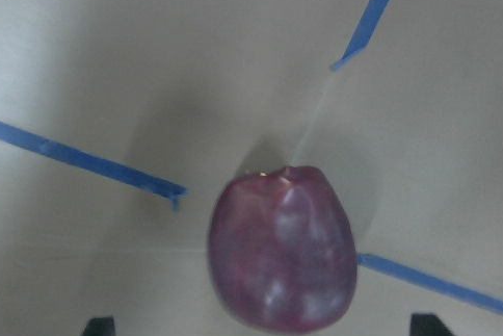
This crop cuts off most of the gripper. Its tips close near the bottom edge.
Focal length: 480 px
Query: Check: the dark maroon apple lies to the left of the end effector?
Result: no
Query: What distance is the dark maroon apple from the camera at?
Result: It's about 25.3 cm away.
